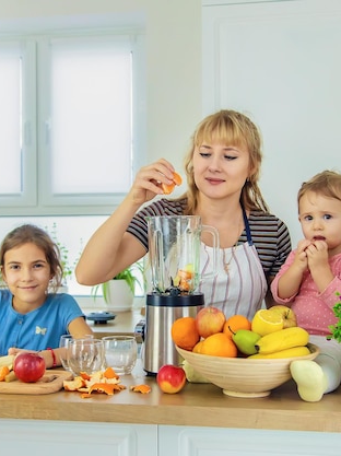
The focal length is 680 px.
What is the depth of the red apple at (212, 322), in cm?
135.4
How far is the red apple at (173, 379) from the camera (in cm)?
133.0
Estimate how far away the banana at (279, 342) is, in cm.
128.5
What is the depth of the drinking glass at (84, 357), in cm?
151.6
